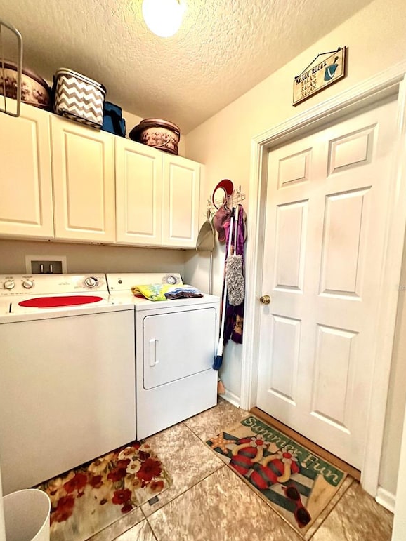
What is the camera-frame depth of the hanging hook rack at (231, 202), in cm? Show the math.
Edge pixels: (206, 205), (245, 195)
Physical size across the view ~ 33.1 cm
Apparent size = sqrt((245 - 206)**2 + (205 - 195)**2) = 40 px
Focal length ~ 230 px
Distance from the camera = focal length * physical size / apparent size = 230 * 33.1 / 40 = 190.3 cm
